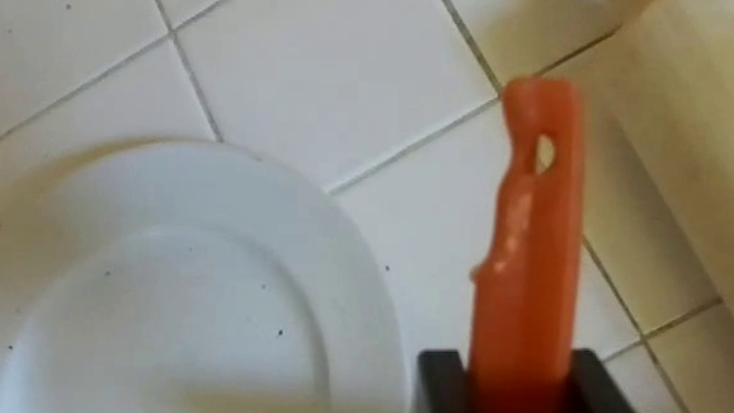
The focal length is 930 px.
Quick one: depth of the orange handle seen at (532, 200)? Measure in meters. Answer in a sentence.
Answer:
From where the picture was taken, the orange handle seen at (532, 200) is about 0.160 m away.
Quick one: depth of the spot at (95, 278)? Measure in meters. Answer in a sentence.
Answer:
From where the picture was taken, the spot at (95, 278) is about 0.390 m away.
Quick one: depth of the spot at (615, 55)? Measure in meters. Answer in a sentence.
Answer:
From where the picture was taken, the spot at (615, 55) is about 0.317 m away.
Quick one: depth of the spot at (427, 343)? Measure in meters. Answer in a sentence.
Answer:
From where the picture was taken, the spot at (427, 343) is about 0.350 m away.
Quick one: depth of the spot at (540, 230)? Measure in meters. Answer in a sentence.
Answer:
From where the picture was taken, the spot at (540, 230) is about 0.159 m away.
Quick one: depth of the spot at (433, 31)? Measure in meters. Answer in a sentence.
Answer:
From where the picture was taken, the spot at (433, 31) is about 0.395 m away.
